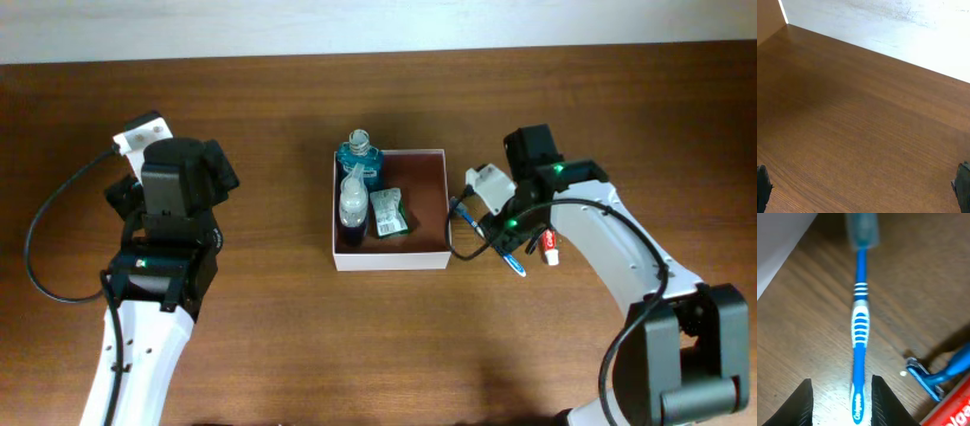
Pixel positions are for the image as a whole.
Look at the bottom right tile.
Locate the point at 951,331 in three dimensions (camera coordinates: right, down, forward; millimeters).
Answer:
(70, 9, 168)

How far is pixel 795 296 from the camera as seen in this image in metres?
0.150

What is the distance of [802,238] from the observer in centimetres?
14.0

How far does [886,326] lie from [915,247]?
0.064 meters

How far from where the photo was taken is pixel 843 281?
5.95 inches

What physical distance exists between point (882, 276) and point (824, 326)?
0.062 metres

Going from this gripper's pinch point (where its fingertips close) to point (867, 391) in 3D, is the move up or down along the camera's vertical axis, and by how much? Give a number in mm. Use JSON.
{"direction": "down", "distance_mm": 31}

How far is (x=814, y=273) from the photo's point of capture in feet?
0.483

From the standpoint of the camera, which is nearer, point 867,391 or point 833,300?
point 833,300

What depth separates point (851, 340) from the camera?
0.162m

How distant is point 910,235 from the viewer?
148mm

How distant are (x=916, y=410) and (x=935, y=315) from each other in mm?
89

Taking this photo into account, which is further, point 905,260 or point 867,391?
point 867,391

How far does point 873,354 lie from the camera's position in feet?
0.547

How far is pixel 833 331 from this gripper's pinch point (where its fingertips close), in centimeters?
7.1

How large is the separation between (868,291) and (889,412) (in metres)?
0.104

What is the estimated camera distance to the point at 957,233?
0.152 m

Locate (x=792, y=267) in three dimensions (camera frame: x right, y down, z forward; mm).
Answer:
(-56, -41, 144)

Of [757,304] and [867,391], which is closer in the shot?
[757,304]

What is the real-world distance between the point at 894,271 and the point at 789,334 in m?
0.100

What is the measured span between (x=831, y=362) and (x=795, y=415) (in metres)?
0.105

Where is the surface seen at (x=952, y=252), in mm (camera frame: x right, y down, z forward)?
(66, -50, 154)

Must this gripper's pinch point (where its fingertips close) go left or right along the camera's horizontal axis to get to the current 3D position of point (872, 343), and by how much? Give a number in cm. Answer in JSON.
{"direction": "right", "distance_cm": 2.1}

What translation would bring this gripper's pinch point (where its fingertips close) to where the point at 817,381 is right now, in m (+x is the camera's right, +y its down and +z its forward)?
(-0.027, 0.022, 0.075)

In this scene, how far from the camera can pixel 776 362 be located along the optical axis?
6.34 inches
